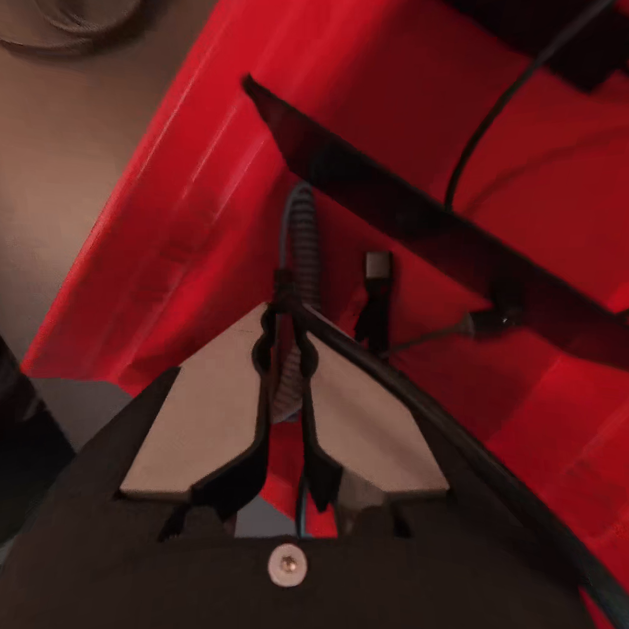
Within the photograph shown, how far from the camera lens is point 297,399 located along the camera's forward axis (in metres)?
0.177

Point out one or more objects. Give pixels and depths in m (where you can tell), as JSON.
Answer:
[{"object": "loose USB plug", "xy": [378, 266], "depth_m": 0.196}, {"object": "red bin", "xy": [190, 197], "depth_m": 0.136}, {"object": "black hub", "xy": [525, 13], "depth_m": 0.178}, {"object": "grey braided cable", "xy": [301, 232]}, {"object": "black divider", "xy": [426, 219], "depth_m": 0.141}, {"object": "black cable", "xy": [448, 433]}]

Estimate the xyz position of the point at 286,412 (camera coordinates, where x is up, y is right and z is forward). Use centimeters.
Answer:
(-5.5, -1.7, 17.9)

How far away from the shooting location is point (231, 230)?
7.15 inches

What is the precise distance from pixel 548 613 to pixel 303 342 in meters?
0.080

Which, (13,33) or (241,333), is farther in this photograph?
(13,33)

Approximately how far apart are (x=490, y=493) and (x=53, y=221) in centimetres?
28.5

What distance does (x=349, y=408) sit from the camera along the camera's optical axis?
8.2 centimetres

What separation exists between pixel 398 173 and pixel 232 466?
0.187 meters

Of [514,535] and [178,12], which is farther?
[178,12]

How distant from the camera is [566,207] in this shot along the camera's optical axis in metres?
0.195

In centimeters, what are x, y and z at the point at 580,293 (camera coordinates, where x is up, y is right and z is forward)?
(0.6, 8.7, 11.9)

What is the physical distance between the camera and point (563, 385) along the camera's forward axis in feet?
0.590

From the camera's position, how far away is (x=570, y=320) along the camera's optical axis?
0.145m

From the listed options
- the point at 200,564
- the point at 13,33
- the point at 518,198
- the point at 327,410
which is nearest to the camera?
the point at 200,564

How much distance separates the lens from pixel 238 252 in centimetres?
20.0

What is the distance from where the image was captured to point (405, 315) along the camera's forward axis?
0.661 feet

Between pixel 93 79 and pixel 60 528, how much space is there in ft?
0.895
